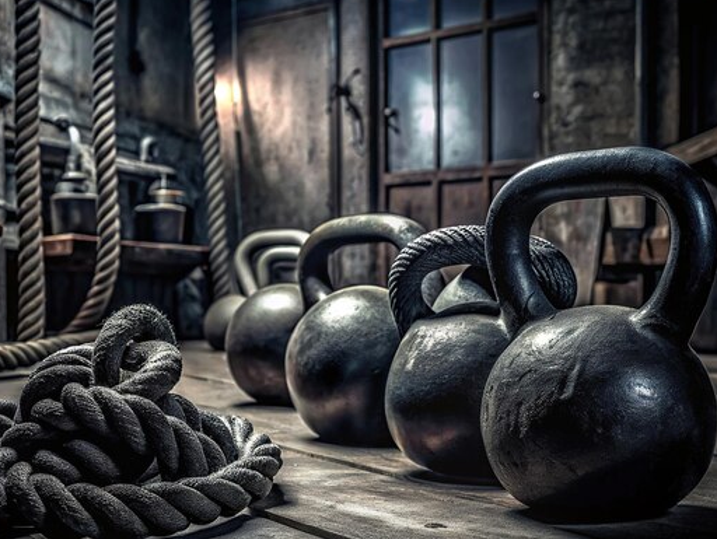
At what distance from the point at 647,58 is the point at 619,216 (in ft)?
3.86

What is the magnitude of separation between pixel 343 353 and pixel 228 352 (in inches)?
40.1

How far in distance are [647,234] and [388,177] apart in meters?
3.28

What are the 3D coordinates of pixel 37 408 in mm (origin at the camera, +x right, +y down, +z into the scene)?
(-553, 239, 1465)

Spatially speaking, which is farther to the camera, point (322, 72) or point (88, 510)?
point (322, 72)

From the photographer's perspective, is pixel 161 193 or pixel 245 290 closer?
pixel 245 290

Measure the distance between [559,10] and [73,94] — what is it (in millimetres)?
3798

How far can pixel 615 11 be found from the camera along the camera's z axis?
6.64m

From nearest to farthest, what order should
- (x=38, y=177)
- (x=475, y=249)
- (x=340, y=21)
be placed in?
(x=475, y=249) → (x=38, y=177) → (x=340, y=21)

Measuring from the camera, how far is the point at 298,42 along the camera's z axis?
8071mm

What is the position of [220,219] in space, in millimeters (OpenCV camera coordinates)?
(-980, -358, 6104)

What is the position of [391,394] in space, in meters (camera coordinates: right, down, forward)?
(0.07, 0.28, 1.91)

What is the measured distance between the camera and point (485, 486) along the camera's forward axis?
1.82m

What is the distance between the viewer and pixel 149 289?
7.05 metres

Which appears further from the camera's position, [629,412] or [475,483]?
[475,483]

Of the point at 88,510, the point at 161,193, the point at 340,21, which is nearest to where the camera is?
the point at 88,510

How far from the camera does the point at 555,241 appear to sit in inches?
270

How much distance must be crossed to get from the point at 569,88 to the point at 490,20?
940 millimetres

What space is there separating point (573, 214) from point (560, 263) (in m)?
4.95

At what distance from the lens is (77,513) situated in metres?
1.35

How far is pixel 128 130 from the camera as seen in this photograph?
275 inches

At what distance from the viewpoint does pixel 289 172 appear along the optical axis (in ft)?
26.6

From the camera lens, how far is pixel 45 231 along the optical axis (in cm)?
589
